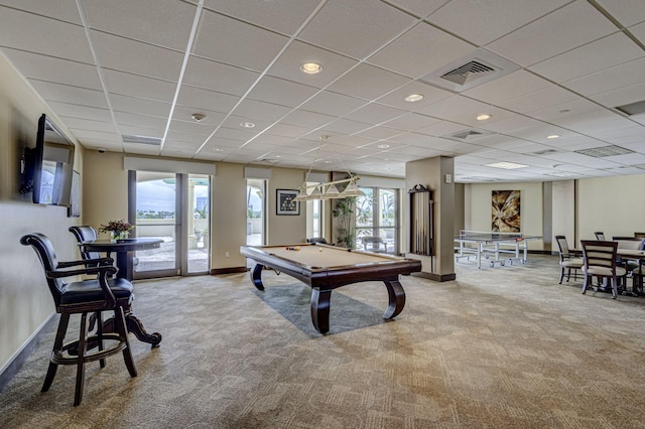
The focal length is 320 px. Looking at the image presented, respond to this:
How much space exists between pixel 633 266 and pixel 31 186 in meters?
8.82

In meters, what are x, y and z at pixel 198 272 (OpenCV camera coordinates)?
(-2.70, 1.26, 6.97)

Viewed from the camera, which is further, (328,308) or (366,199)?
(366,199)

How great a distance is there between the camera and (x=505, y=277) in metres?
6.82

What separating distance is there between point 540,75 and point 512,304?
334cm

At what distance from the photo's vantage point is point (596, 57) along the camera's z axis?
8.09ft

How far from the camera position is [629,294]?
5.32 meters

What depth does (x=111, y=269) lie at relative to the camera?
2.46m

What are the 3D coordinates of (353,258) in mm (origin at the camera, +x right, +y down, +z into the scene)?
(428, 610, 4469)

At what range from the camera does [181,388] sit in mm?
2439

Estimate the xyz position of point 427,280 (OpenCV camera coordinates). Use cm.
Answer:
(212, 133, 648)

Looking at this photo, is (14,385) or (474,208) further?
(474,208)

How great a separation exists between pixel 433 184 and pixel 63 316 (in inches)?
241

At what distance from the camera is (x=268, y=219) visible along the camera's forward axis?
25.3 feet

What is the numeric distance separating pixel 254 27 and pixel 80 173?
518cm

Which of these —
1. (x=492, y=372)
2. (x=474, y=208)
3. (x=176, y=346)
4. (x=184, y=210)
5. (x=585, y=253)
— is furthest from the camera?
(x=474, y=208)

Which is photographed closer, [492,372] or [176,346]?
[492,372]

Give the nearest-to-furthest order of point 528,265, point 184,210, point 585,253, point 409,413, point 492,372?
point 409,413 → point 492,372 → point 585,253 → point 184,210 → point 528,265

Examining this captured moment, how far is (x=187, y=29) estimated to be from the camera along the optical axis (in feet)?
6.95

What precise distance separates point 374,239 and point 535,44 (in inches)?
271

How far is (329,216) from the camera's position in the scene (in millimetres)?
8461

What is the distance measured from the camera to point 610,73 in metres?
2.73

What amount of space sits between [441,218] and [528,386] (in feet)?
13.9
